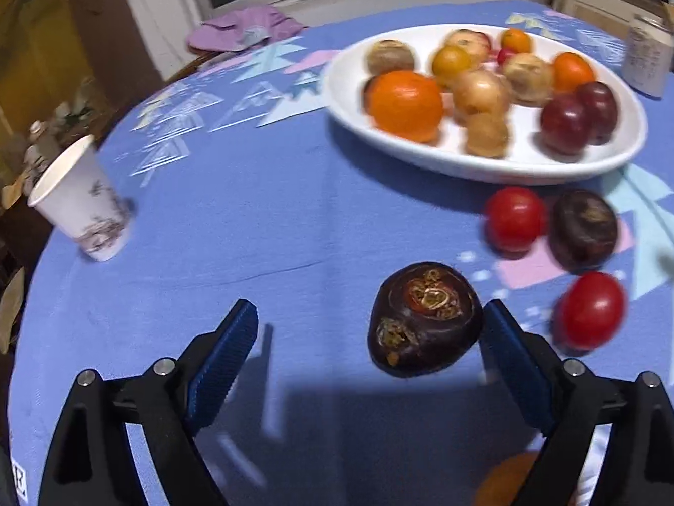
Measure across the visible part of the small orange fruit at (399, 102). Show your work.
Real span ~ 4.5 cm
Edges: (367, 93), (443, 114)
Span in the image = sqrt((443 - 367)**2 + (114 - 93)**2) = 79 px
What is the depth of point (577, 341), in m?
0.091
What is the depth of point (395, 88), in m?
0.162
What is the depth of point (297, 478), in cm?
8.8
